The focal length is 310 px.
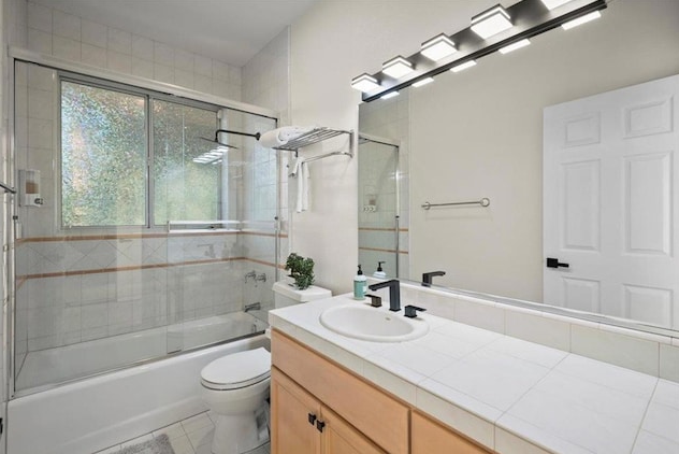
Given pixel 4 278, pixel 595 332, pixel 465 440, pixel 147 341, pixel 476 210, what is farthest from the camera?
pixel 147 341

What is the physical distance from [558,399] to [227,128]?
266 centimetres

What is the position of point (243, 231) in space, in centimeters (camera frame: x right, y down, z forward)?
(-84, 4, 270)

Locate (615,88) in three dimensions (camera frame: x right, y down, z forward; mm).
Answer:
(833, -418, 940)

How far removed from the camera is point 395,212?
1629mm

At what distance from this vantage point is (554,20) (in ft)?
3.48

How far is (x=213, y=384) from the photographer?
63.6 inches

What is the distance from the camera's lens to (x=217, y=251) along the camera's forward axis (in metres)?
2.65

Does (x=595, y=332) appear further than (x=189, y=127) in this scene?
No

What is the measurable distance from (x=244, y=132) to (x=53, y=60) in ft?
3.93

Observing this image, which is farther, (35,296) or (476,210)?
(35,296)

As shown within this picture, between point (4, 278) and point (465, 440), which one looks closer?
point (465, 440)

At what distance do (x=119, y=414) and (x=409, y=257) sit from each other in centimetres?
192

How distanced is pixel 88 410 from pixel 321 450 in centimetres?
153

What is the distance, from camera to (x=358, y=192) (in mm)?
1856

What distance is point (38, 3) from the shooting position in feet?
7.36

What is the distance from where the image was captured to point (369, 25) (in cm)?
177

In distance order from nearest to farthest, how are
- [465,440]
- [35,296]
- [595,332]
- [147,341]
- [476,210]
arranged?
1. [465,440]
2. [595,332]
3. [476,210]
4. [35,296]
5. [147,341]

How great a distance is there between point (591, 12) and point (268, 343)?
2.57m

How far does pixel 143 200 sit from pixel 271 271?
3.78ft

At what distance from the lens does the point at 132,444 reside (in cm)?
178

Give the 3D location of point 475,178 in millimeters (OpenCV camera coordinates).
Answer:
(561, -202, 1284)

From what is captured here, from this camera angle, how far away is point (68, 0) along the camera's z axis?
2.21 meters
